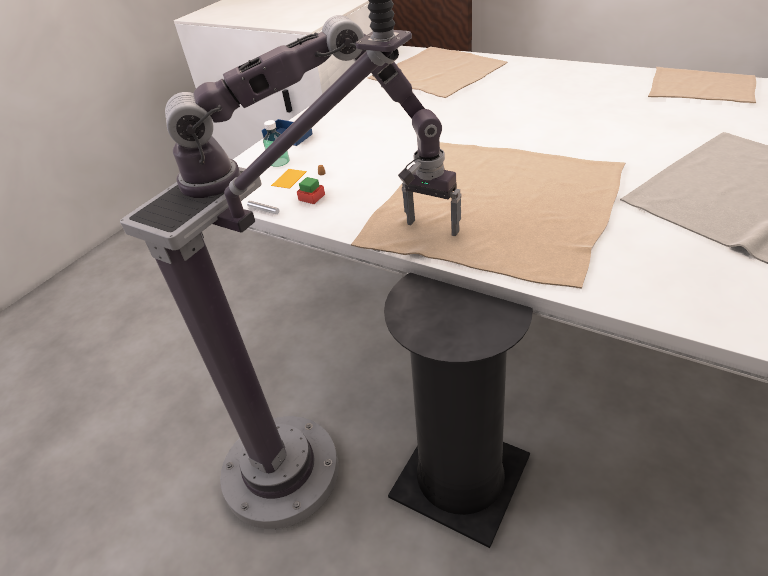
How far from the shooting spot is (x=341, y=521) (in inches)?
63.27

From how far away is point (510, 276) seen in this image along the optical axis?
1212 mm

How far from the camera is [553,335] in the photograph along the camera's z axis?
2060 millimetres

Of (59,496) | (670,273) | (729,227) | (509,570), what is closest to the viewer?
(670,273)

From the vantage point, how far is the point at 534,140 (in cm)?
166.1

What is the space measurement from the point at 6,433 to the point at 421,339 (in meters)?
1.69

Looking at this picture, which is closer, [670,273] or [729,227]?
[670,273]

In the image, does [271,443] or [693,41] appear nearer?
[271,443]

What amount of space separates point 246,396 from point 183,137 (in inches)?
25.99

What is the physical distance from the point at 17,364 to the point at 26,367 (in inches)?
2.04

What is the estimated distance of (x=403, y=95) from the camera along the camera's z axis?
116.1 cm

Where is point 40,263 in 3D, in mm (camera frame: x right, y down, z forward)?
(-1597, -114, 2589)

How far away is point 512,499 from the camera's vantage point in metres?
1.60

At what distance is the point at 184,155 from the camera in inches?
42.38

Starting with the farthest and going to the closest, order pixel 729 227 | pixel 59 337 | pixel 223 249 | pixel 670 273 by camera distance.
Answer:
1. pixel 223 249
2. pixel 59 337
3. pixel 729 227
4. pixel 670 273

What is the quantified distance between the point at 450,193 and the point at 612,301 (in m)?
0.42

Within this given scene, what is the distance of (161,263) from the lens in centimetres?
112.6

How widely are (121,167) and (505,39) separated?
205.0 centimetres

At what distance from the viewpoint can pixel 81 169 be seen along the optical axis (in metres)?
2.64

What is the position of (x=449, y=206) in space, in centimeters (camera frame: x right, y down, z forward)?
(16.9, -21.0, 143.6)

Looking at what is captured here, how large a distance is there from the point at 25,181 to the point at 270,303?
3.977 ft

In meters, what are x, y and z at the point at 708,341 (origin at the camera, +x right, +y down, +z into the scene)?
(0.598, 0.099, 1.025)
